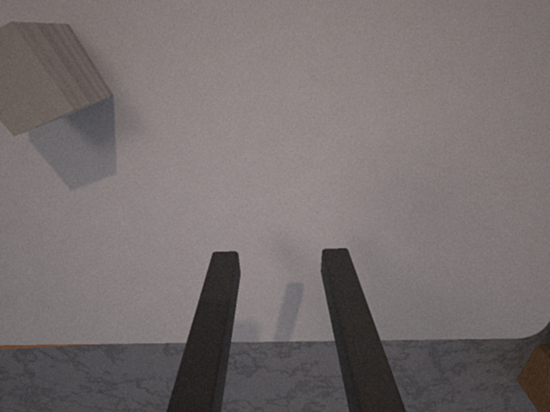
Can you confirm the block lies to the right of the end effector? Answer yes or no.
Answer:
no
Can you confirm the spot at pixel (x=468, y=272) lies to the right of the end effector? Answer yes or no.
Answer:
yes
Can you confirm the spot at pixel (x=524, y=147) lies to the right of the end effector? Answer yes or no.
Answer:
yes
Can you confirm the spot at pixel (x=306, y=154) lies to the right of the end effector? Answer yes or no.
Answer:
yes
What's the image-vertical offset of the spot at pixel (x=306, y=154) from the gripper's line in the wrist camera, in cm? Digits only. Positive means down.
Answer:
-2.5
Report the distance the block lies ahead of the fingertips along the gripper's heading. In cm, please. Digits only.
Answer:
1.7
